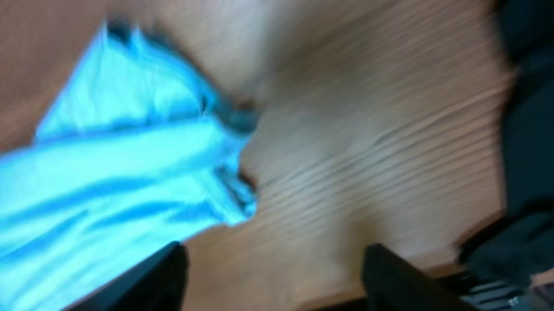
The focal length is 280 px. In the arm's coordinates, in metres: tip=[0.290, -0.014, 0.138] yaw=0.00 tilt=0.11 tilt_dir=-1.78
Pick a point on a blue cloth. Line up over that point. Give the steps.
Blue cloth: pixel (122, 182)
Spot straight below the gripper: (280, 103)
Error right in the picture: about -0.140 m
Error up in the picture: about -0.071 m
Picture right, in the arm's axes = (cos(yaw), sin(yaw)) = (cos(0.00), sin(0.00)) = (1.000, 0.000)
Picture up, in the arm's axes = (-sin(yaw), cos(yaw)) = (0.000, 1.000)
Move = error right * picture right + error up * picture up = -0.140 * (1.000, 0.000) + (-0.071) * (0.000, 1.000) = (-0.140, -0.071) m
New position = tip + move = (0.290, -0.014) + (-0.140, -0.071) = (0.150, -0.085) m
Distance to move = sqrt((-0.140)^2 + (-0.071)^2) = 0.157 m
Lined up before the move (within 0.02 m)? 0.157 >= 0.02, so no
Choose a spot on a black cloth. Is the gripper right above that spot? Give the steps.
Black cloth: pixel (508, 253)
Spot straight below the gripper: (280, 103)
Error right in the picture: about 0.220 m
Error up in the picture: about -0.139 m
Picture right, in the arm's axes = (cos(yaw), sin(yaw)) = (cos(0.00), sin(0.00)) = (1.000, 0.000)
Picture up, in the arm's axes = (-sin(yaw), cos(yaw)) = (0.000, 1.000)
Move = error right * picture right + error up * picture up = 0.220 * (1.000, 0.000) + (-0.139) * (0.000, 1.000) = (0.220, -0.139) m
New position = tip + move = (0.290, -0.014) + (0.220, -0.139) = (0.510, -0.153) m
Distance to move = sqrt(0.220^2 + (-0.139)^2) = 0.260 m
Lined up (within 0.02 m)? 0.260 >= 0.02, so no
